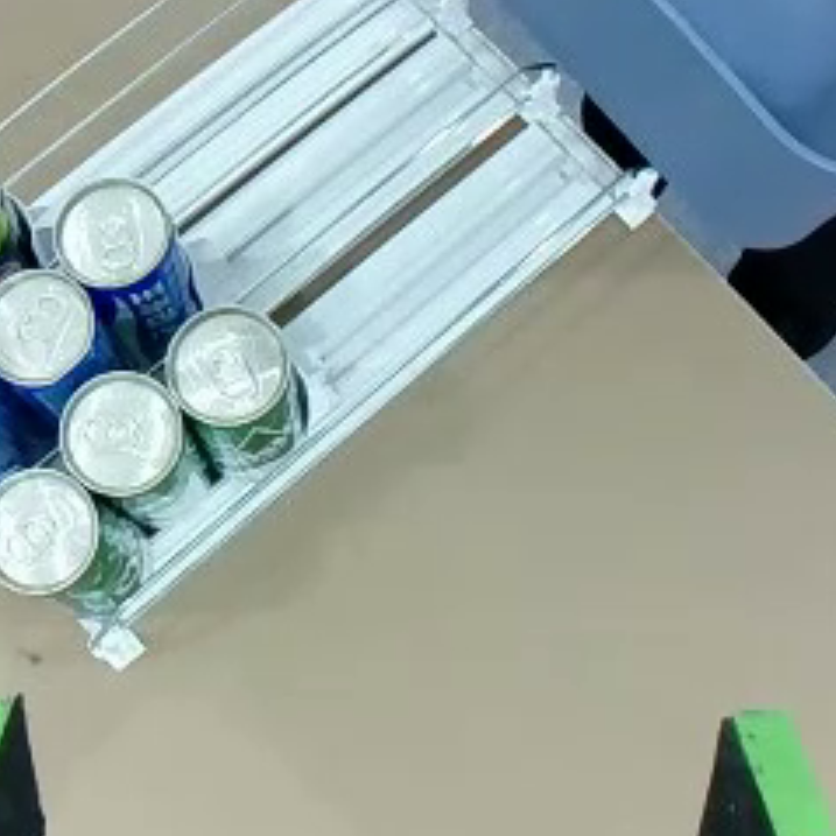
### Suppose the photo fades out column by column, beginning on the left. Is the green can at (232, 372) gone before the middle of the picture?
yes

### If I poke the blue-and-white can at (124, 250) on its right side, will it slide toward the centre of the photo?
no

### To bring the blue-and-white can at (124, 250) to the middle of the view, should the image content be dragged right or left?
right

